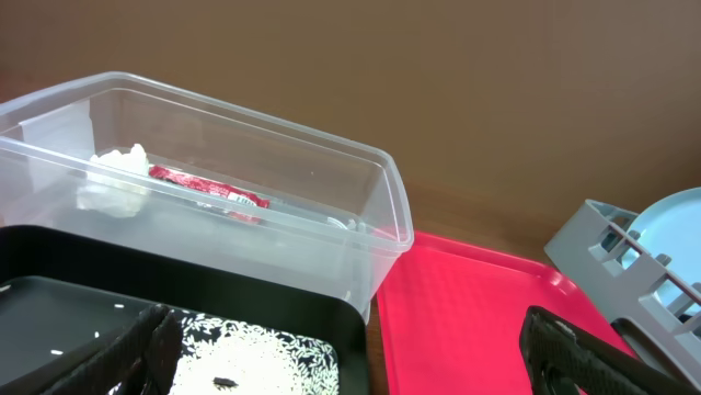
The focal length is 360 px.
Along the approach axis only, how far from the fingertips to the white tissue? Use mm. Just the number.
146
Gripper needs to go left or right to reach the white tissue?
left
